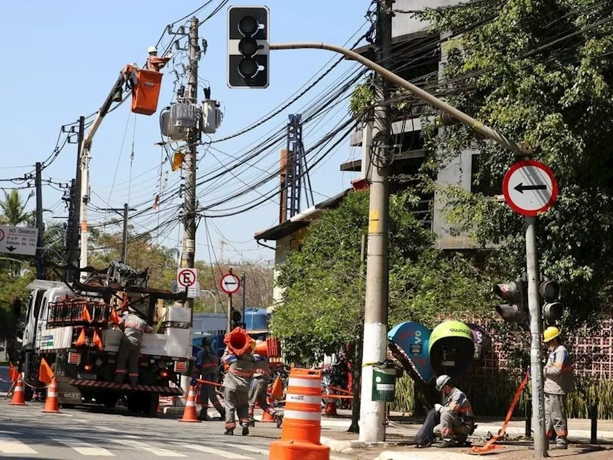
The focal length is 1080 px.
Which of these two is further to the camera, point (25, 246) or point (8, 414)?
point (25, 246)

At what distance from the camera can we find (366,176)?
28389 millimetres

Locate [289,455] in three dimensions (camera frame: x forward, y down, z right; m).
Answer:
(12.37, 2.57, -0.19)

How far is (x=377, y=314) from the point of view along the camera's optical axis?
1686 centimetres

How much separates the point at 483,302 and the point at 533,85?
26.6 feet

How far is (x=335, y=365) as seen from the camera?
96.2ft

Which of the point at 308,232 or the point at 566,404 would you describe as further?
the point at 308,232

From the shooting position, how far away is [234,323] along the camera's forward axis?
86.3 feet

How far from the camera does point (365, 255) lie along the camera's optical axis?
23827mm

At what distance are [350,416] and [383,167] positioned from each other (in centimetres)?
1155

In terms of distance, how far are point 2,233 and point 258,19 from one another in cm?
4440

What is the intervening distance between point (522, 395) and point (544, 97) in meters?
11.1

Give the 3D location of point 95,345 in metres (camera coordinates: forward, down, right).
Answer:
(24.21, 2.57, -4.71)

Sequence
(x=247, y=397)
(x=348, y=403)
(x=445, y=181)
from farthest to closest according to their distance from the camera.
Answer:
(x=445, y=181) → (x=348, y=403) → (x=247, y=397)

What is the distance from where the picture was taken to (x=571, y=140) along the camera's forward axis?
616 inches

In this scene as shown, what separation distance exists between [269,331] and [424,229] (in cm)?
589

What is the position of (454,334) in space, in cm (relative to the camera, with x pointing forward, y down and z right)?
(1931, 186, 263)

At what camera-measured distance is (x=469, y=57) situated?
59.4ft

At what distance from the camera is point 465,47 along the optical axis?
61.1 feet

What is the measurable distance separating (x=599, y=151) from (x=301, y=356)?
12.3 meters

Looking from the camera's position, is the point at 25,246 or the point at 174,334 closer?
the point at 174,334

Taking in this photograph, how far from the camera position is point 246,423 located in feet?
63.0

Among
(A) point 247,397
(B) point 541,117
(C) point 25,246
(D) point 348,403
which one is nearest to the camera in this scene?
(B) point 541,117
